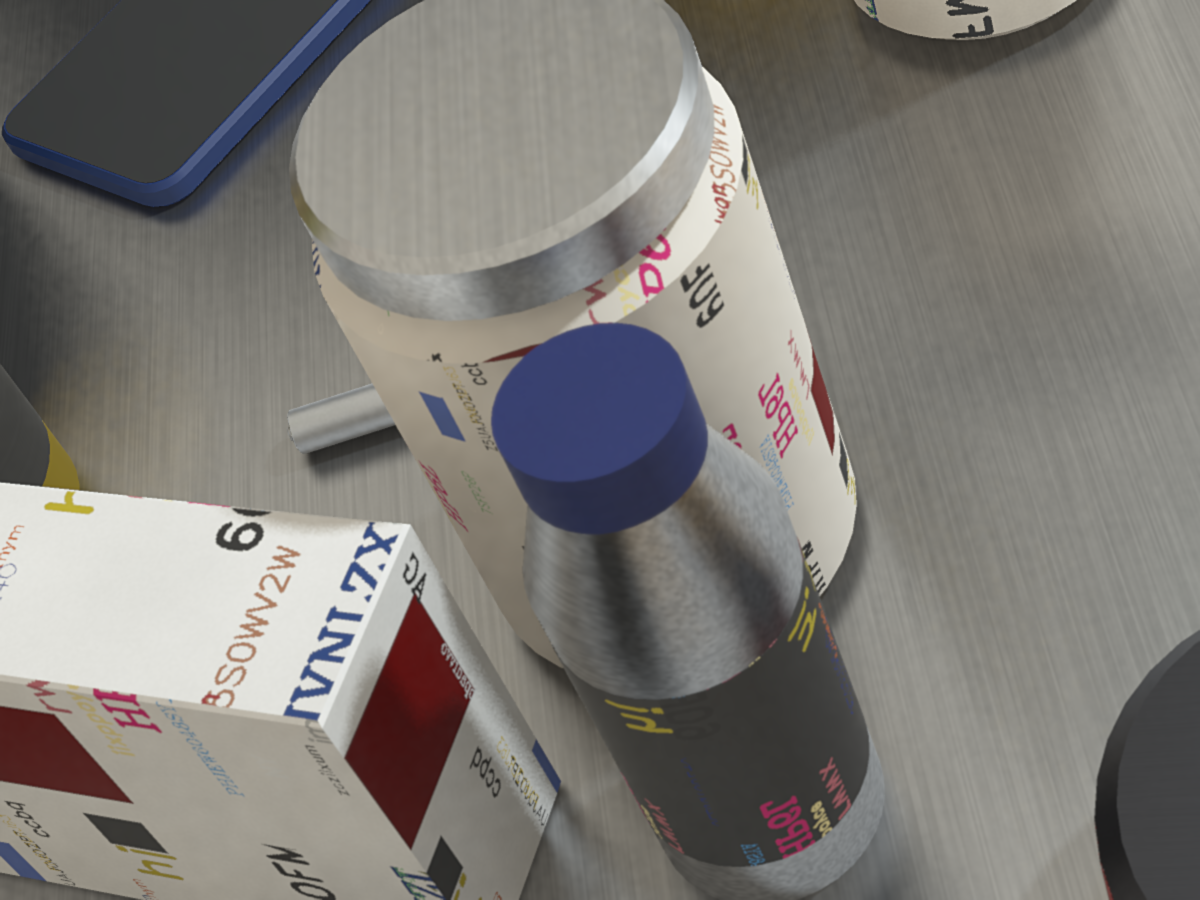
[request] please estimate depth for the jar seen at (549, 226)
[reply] about 346 mm
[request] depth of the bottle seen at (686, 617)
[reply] about 337 mm
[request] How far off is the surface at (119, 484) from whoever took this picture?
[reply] about 516 mm
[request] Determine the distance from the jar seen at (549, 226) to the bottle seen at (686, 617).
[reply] about 64 mm
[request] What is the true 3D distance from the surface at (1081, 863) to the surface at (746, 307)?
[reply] about 114 mm
